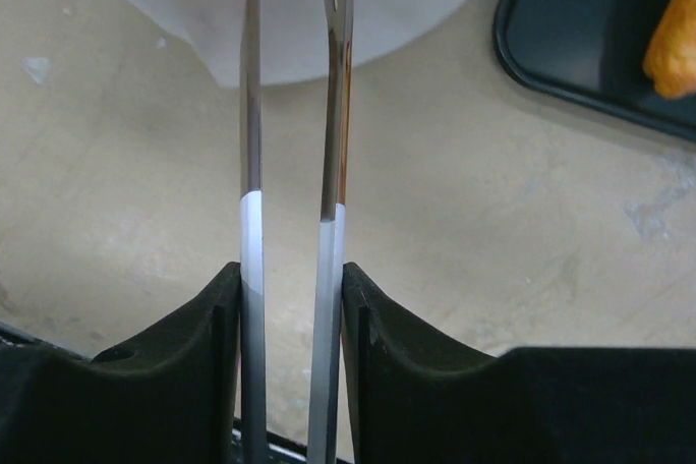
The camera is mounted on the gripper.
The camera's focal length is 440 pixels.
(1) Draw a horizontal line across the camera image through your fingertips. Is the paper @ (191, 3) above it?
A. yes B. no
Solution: A
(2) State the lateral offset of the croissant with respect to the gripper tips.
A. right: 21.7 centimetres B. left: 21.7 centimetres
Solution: A
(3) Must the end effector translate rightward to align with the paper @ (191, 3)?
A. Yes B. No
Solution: B
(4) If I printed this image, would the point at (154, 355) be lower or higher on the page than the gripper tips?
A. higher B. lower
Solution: B
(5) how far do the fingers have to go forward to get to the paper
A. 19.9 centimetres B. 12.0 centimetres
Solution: A
